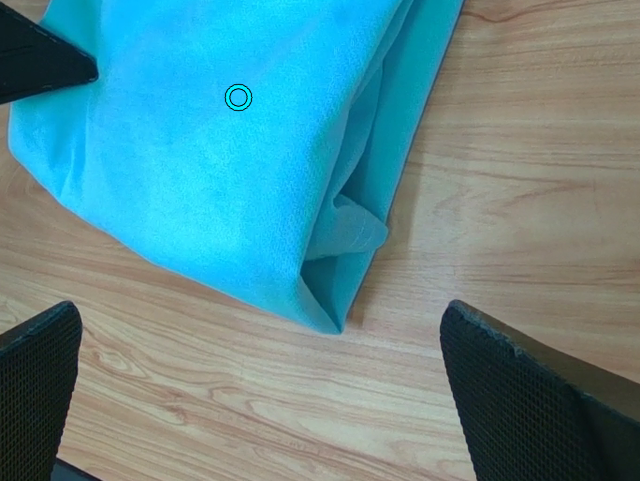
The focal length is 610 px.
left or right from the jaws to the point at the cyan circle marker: Left.
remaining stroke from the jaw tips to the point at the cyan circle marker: 12 cm.
